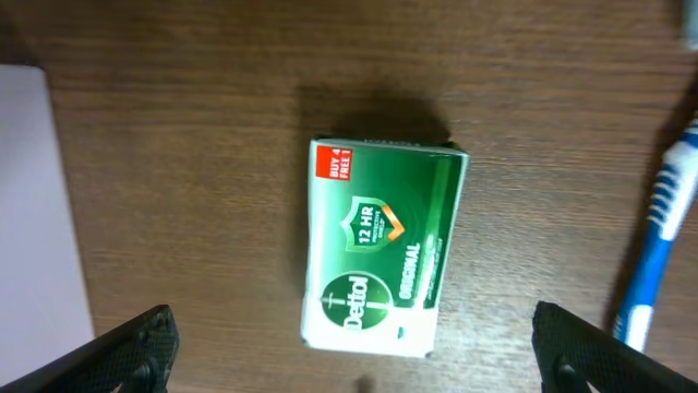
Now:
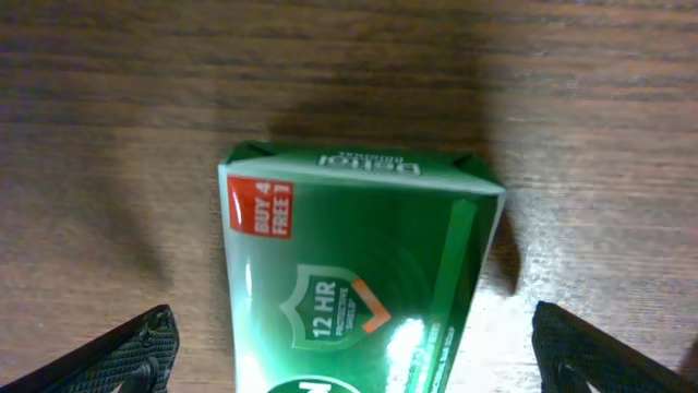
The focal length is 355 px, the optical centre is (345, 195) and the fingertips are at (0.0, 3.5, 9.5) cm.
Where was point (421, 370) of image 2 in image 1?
[423, 267]
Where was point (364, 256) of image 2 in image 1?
[389, 191]
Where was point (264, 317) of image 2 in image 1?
[330, 230]
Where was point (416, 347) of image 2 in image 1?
[418, 251]
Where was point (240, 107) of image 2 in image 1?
[313, 115]
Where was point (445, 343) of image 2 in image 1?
[437, 249]
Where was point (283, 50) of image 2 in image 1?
[341, 82]
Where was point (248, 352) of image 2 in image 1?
[318, 255]
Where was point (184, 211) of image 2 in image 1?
[274, 179]
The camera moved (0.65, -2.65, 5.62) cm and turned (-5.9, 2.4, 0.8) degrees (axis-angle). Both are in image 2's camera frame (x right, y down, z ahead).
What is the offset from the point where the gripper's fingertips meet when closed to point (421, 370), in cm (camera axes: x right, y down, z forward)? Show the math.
Match in image 1: (423, 267)
Lens distortion: small
Corrected for the turn = (423, 267) rotated by (5.9, -2.4, -0.8) degrees = (407, 228)
Disparity in y = 228 − 370 = -142 px
Pixels from centre = 228 − 195 = 33 px
Depth = (focal length × move down − pixels from centre × move ahead) / disparity = (355 × (-2.65) − 33 × 5.62) / (-142) = (-940.75 − 185.46) / (-142) = -1126.21 / (-142) = 7.9 cm
Right of the camera = (x − centre x) × depth / focal length = (421 − 345) × 7.9 / 355 = 1.7 cm
Down from the camera = (y − centre y) × depth / focal length = (370 − 195) × 7.9 / 355 = 3.9 cm
From the fingertips = (right, down, depth) − fingertips = (1.7, 3.9, 7.9) − (0.0, 3.5, 9.5) = (1.7, 0.4, -1.6) cm
If I closed now, would that point be between the fingertips? yes
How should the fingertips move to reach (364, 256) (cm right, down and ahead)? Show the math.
Match in image 1: (389, 191)
Lens distortion: small
Corrected for the turn = (389, 191) rotated by (5.9, -2.4, -0.8) degrees = (374, 154)
Disparity in y = 154 − 256 = -102 px
Pixels from centre = 154 − 195 = -41 px
Depth = (focal length × move down − pixels from centre × move ahead) / disparity = (355 × (-2.65) − (-41) × 5.62) / (-102) = (-940.75 − (-230.42)) / (-102) = -710.33 / (-102) = 7.0 cm
Right of the camera = (x − centre x) × depth / focal length = (364 − 345) × 7.0 / 355 = 0.4 cm
Down from the camera = (y − centre y) × depth / focal length = (256 − 195) × 7.0 / 355 = 1.2 cm
From the fingertips = (right, down, depth) − fingertips = (0.4, 1.2, 7.0) − (0.0, 3.5, 9.5) = (0.4, -2.3, -2.5) cm
If I closed now, would that point be between the fingertips? no
